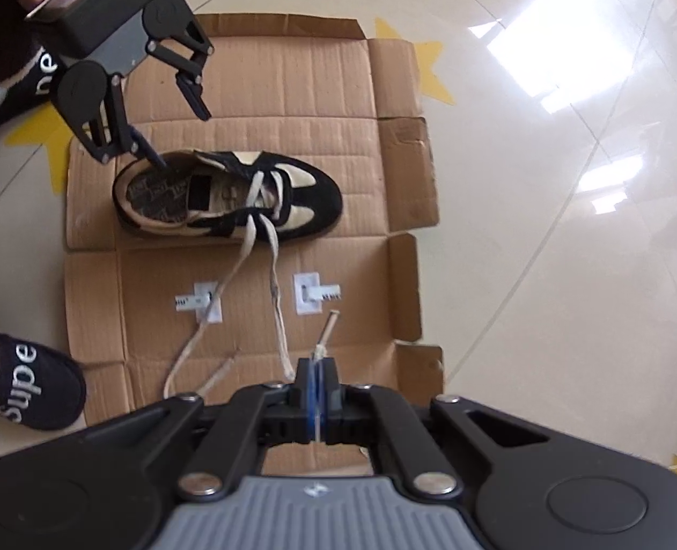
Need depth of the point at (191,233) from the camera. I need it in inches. 14.3 in
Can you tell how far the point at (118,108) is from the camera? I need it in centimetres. 24.6 cm
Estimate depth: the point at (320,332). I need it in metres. 0.461 m
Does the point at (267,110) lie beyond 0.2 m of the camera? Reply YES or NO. YES
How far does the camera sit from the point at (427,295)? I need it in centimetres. 50.2 cm
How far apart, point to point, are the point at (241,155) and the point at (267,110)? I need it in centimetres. 10.0 cm
